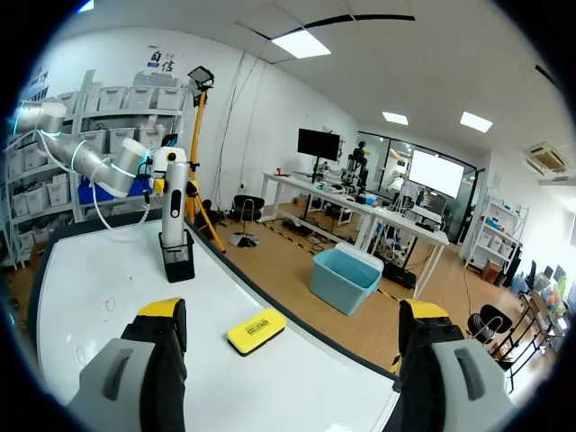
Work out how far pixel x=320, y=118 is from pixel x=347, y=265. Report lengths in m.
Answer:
Around 3.594 m.
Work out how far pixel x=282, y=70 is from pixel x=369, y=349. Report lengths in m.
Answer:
Around 4.050 m.
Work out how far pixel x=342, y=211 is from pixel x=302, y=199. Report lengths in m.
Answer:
Around 1.177 m.
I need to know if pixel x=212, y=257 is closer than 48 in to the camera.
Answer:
yep
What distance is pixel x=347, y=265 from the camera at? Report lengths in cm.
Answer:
Pixel x=347, y=265 sits about 165.6 cm away.
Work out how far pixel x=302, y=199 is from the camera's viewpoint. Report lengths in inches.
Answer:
The depth is 169.1 in.
